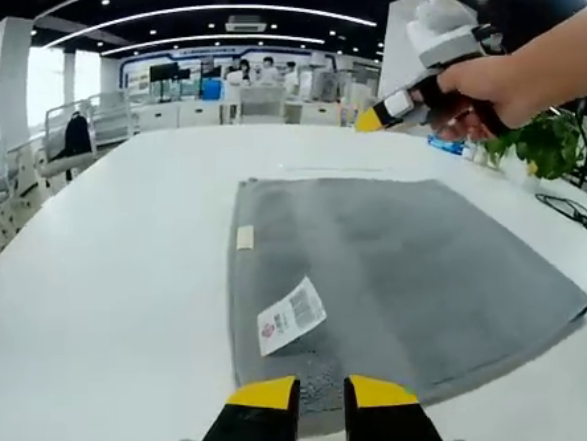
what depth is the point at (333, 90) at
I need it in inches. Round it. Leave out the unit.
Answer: 131
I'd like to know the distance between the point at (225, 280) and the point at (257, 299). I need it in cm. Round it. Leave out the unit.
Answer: 4
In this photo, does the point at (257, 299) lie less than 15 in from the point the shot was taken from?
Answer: yes
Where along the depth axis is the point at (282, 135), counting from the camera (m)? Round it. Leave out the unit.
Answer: 0.82
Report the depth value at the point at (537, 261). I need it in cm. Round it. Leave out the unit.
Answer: 26
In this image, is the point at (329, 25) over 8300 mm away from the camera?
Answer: no
